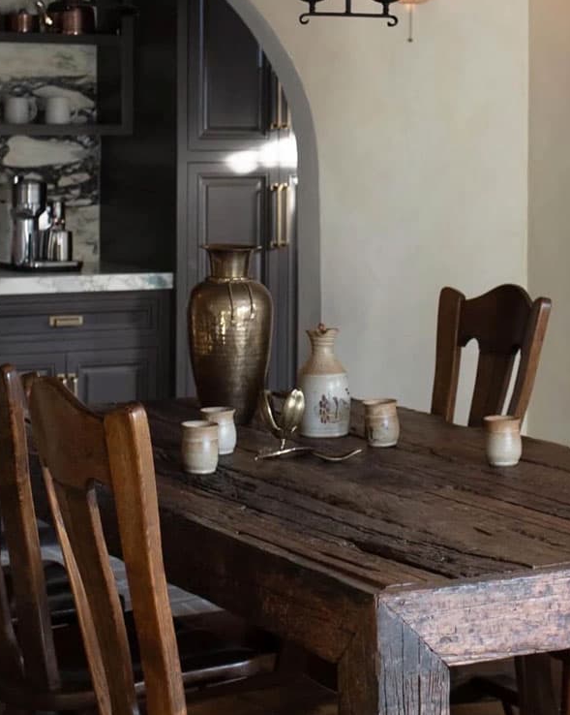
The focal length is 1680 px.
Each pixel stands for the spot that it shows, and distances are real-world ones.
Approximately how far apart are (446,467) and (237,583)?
0.80 meters

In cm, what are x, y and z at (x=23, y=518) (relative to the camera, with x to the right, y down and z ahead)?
(-45, 28, 294)

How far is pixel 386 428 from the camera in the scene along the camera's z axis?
365 centimetres

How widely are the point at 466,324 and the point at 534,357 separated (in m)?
0.33

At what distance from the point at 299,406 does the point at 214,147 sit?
2846mm

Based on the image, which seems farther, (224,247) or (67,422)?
(224,247)

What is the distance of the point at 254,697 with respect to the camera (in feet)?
9.78

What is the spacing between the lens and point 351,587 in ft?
7.99

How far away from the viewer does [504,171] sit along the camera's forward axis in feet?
19.3

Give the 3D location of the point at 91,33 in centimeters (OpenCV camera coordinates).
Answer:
(-76, -128, 665)

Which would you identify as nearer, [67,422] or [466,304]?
[67,422]

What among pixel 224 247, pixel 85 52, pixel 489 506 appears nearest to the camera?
pixel 489 506

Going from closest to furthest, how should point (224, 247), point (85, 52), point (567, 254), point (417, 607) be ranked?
1. point (417, 607)
2. point (224, 247)
3. point (567, 254)
4. point (85, 52)

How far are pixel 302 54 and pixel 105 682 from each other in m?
3.27

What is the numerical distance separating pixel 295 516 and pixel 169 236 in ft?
11.7

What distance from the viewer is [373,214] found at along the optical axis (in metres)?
5.72

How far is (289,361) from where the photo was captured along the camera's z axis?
6614 millimetres

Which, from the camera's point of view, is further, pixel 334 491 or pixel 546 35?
pixel 546 35

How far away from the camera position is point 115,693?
2657 mm

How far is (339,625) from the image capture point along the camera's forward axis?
248 centimetres

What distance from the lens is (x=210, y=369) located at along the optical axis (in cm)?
385

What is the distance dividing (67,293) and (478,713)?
251cm

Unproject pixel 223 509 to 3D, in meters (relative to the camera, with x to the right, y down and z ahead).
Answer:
(-0.11, 0.27, 3.02)
